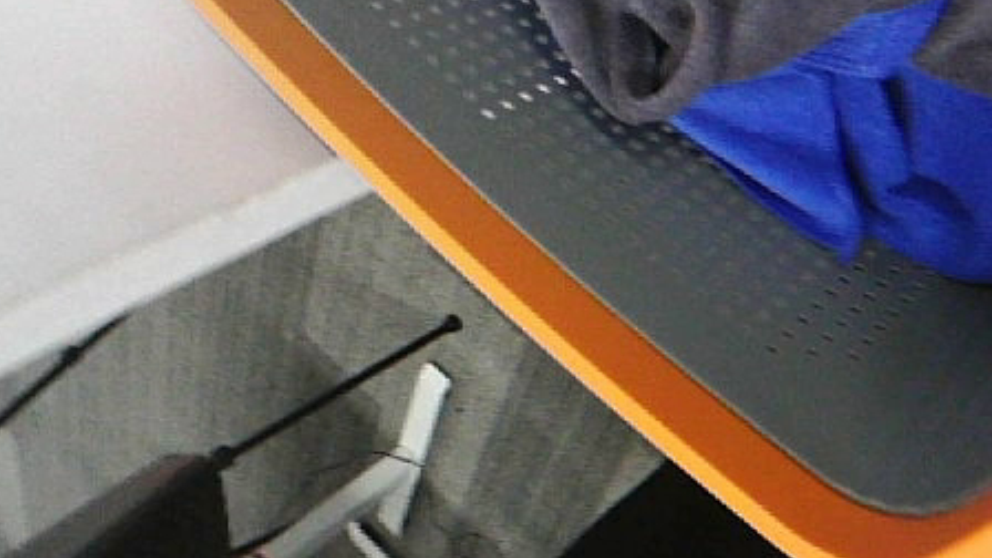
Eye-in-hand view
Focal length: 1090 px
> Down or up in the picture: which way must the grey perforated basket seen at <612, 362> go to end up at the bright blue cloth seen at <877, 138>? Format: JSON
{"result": "up"}
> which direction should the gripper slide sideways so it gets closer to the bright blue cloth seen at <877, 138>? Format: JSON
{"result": "right"}
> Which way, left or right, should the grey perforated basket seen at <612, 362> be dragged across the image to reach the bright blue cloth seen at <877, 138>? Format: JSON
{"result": "right"}
